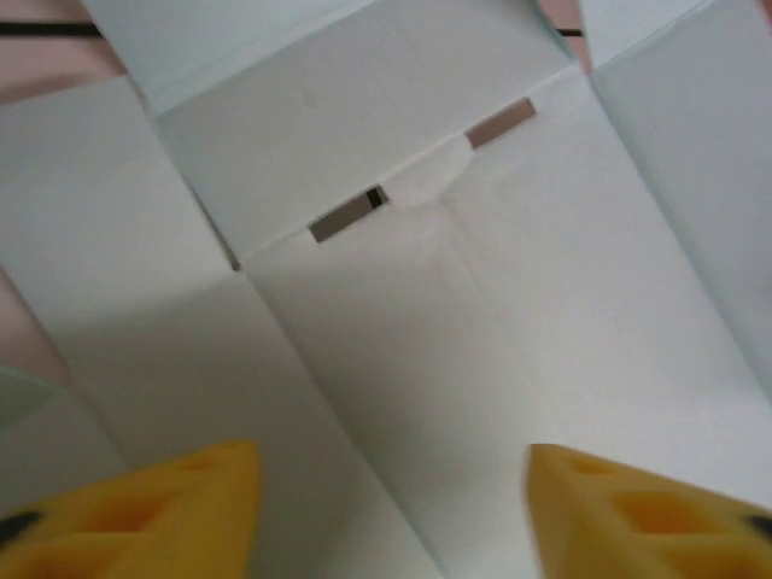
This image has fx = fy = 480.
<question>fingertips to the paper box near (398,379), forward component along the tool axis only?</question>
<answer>0.03 metres</answer>
